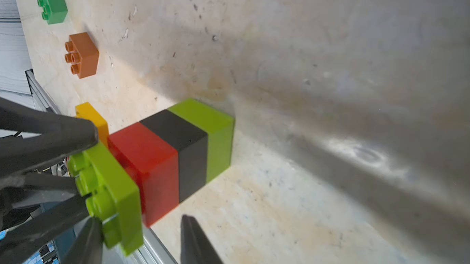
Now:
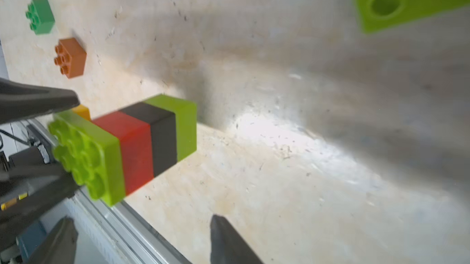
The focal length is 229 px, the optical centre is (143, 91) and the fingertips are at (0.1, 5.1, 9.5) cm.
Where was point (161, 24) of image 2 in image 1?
[182, 39]
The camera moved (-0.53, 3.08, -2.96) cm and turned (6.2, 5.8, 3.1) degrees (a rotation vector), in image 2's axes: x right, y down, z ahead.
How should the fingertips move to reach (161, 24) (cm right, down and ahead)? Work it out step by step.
Match in image 1: (182, 39)
Lens distortion: small
Without the rotation = (182, 39) rotated by (-6.2, -5.8, -3.1) degrees = (156, 64)
Parallax in y = 64 - 24 = 40 px
Pixels from centre = 64 - 91 = -27 px
Depth = (focal length × move down - pixels from centre × move ahead) / parallax = (229 × 3.08 - (-27) × (-2.96)) / 40 = (705.32 - 79.92) / 40 = 625.4 / 40 = 15.6 cm
Right of the camera ≈ 1.2 cm
Down from the camera ≈ -4.3 cm
From the fingertips = (right, down, depth) - fingertips = (1.2, -4.3, 15.6) - (0.1, 5.1, 9.5) = (1.1, -9.4, 6.1) cm
Between the fingers? no
